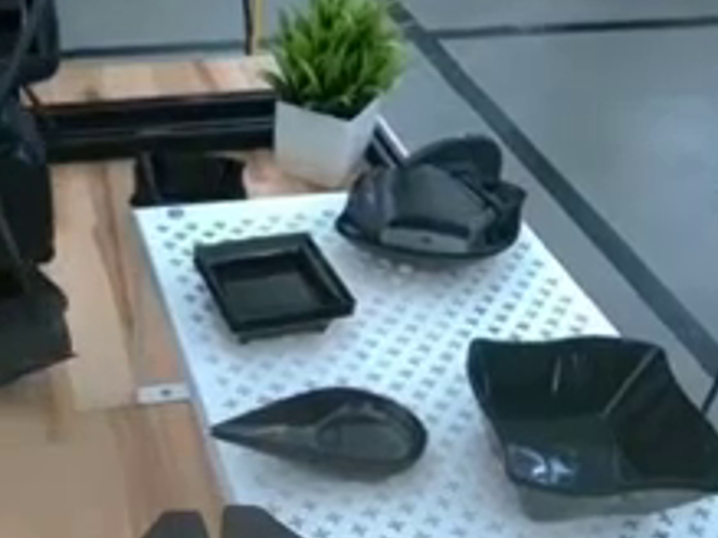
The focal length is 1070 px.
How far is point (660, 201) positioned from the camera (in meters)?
2.782

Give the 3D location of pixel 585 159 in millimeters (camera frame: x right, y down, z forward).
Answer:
(546, -269, 2919)

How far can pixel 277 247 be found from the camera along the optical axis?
1.842ft

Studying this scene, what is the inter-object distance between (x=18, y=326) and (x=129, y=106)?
45.4 centimetres

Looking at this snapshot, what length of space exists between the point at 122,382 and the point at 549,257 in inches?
10.64

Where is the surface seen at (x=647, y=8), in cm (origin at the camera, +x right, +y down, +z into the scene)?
(88.3, -82.2, 377.1)

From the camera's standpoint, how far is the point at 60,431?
0.630 meters

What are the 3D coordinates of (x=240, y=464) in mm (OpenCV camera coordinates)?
(-51, 83, 449)

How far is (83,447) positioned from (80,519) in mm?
58

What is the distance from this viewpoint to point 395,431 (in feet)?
1.491

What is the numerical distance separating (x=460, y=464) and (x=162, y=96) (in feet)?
1.920

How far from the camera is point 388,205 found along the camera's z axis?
1.930ft

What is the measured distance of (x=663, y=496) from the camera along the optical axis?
435 mm

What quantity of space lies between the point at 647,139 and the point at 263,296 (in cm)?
264.7

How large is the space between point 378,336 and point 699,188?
247.6cm

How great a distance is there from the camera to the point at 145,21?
3.068 metres

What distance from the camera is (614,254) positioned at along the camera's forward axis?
101.10 inches

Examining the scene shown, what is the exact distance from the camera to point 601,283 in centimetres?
246.4
